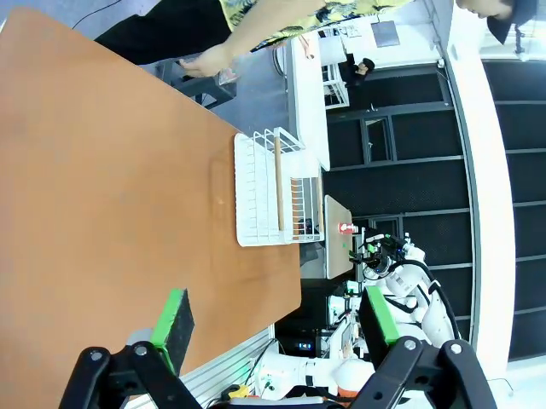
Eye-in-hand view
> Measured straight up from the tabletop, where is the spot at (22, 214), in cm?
0.0
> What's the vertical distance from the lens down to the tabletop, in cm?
40.1
